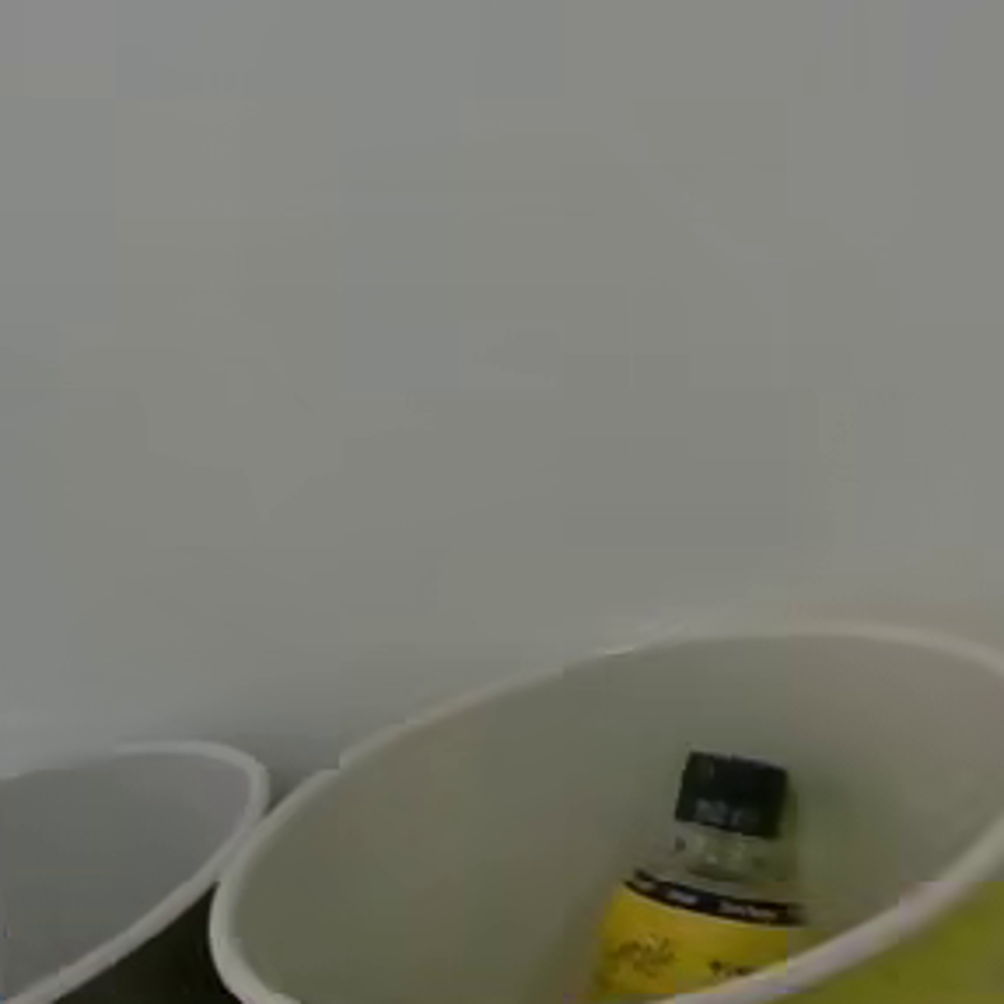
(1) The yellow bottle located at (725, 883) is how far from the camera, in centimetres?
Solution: 38.1
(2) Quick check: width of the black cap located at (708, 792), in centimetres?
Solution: 2.9
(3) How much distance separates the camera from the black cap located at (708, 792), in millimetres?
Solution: 389
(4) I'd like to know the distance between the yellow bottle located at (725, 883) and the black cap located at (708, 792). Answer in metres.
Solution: 0.026
